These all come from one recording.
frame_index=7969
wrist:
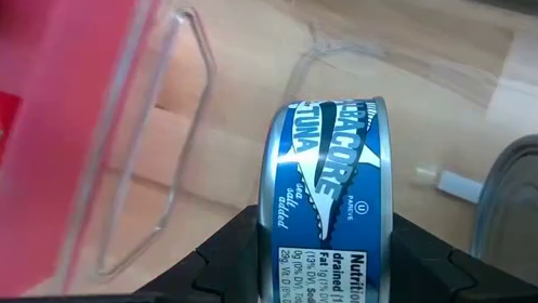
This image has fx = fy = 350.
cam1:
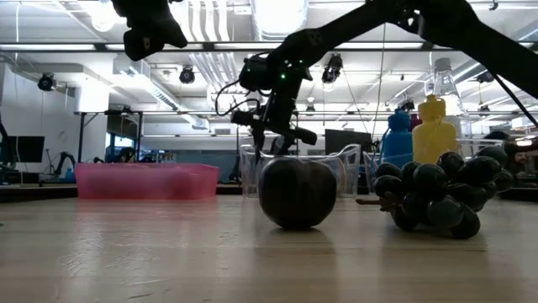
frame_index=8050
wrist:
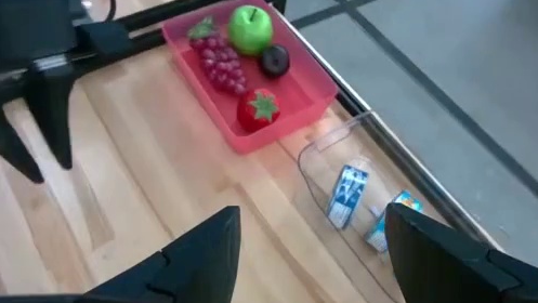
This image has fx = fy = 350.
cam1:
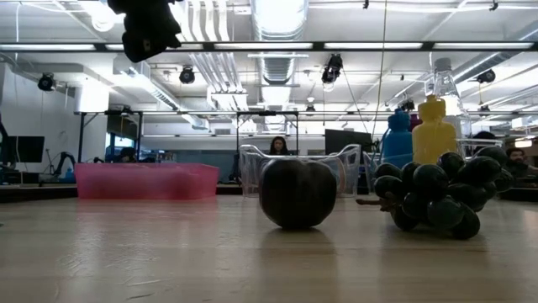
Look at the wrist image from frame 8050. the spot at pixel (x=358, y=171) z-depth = 45.7 centimeters
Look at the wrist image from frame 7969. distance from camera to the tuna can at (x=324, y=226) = 8.4 centimeters
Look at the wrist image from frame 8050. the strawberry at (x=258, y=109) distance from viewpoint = 51.9 centimeters
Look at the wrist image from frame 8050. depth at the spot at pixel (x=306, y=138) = 57.1 centimeters
